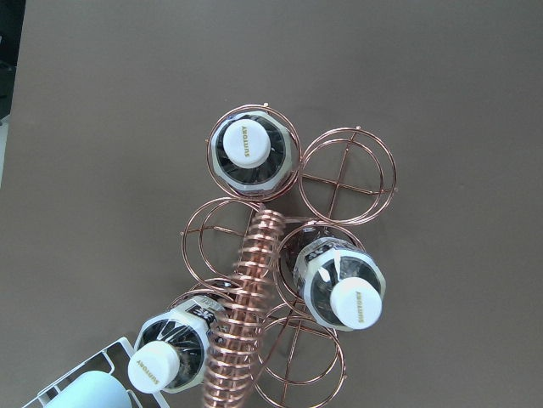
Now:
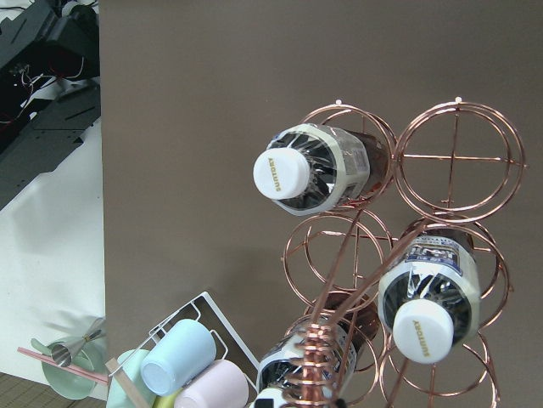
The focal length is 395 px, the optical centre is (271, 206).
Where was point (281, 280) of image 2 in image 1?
hidden
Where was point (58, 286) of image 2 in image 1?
out of view
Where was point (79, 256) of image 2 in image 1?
out of view
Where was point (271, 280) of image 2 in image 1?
hidden
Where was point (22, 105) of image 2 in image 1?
out of view
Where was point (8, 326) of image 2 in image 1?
out of view
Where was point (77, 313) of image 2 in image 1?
out of view
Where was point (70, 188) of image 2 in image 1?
out of view
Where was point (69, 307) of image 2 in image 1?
out of view
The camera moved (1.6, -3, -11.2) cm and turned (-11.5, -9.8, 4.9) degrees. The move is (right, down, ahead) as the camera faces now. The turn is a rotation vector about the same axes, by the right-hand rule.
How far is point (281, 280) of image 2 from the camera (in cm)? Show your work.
Match in image 1: hidden, so can't triangulate
Estimated depth ≈ 59.9 cm
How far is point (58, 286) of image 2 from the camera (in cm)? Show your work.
Match in image 1: out of view, so can't triangulate
Estimated depth ≈ 82.4 cm
